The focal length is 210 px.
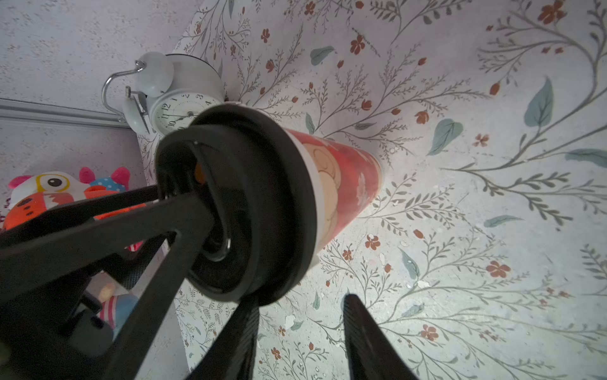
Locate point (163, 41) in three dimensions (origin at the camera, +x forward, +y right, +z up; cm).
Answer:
(45.5, -29.5, 28.9)

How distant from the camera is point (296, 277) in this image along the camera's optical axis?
0.279 ft

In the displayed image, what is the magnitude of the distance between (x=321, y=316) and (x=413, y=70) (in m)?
0.295

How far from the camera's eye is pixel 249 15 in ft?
1.030

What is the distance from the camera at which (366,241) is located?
244 mm

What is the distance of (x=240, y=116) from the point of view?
89 mm

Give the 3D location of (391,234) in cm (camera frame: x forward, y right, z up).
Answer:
(22.7, 9.7, -4.9)

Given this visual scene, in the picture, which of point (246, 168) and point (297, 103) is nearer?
point (246, 168)

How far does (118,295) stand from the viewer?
1.514 feet

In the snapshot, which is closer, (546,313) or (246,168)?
(246,168)

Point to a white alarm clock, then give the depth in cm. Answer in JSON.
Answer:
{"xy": [183, 105], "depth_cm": 29.3}

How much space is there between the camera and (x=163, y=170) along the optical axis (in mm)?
99

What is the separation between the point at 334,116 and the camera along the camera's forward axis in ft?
0.829

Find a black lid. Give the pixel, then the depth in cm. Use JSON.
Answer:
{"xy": [279, 171], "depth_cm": 8.3}

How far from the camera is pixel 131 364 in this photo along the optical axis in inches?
2.73

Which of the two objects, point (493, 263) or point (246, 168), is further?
point (493, 263)

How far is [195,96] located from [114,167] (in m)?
0.488

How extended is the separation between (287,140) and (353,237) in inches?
7.76

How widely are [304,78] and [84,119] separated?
2.139 ft
